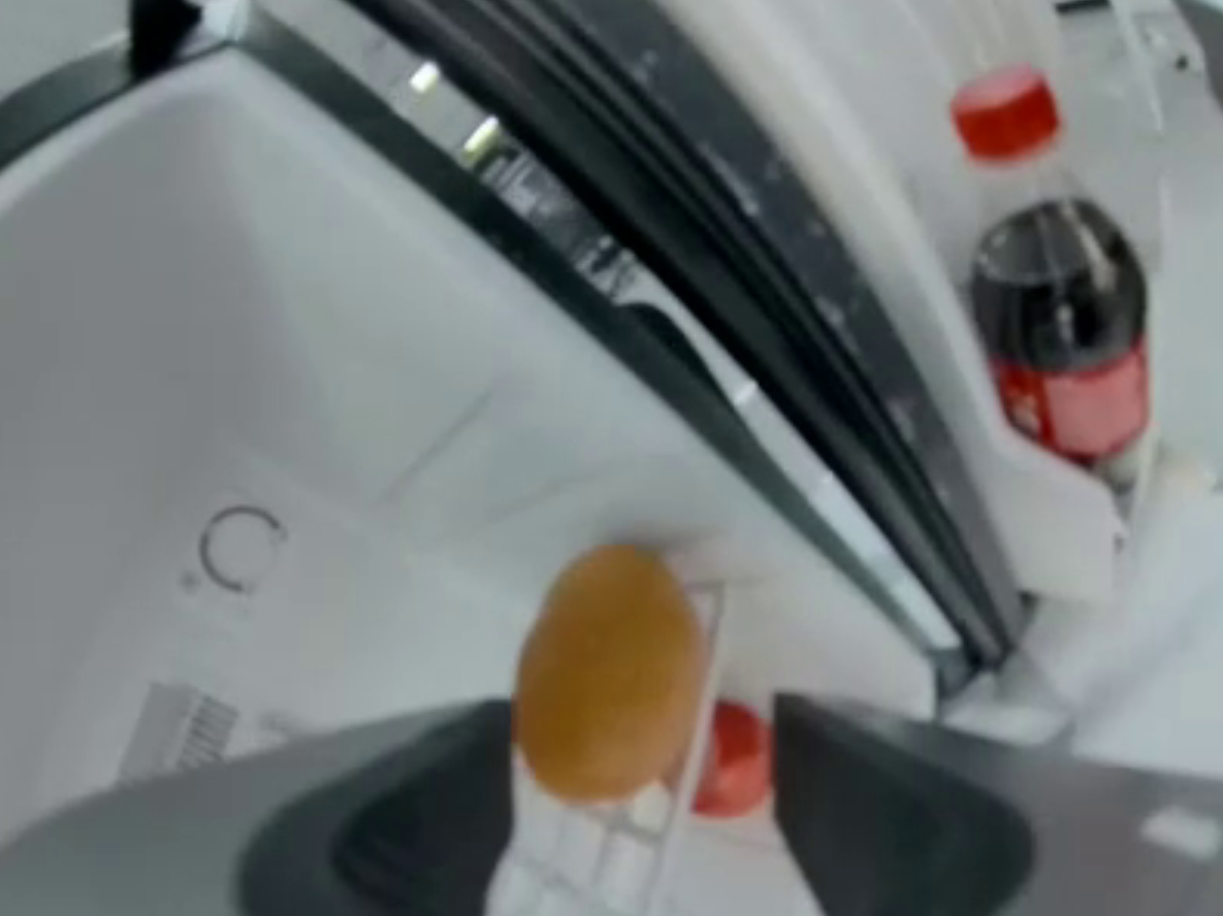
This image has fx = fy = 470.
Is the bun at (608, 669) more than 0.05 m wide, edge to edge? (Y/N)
Y.

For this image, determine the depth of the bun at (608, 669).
The depth is 138 mm.

